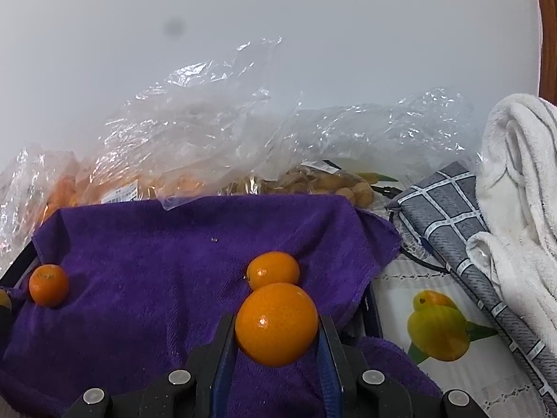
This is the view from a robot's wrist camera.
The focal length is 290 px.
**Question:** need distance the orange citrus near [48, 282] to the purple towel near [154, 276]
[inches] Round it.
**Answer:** 4 in

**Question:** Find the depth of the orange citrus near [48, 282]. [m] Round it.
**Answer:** 0.19 m

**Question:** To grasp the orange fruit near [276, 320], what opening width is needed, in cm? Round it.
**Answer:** 3 cm

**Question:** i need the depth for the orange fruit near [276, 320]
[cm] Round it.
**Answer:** 10 cm

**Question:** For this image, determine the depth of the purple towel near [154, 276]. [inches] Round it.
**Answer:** 9 in

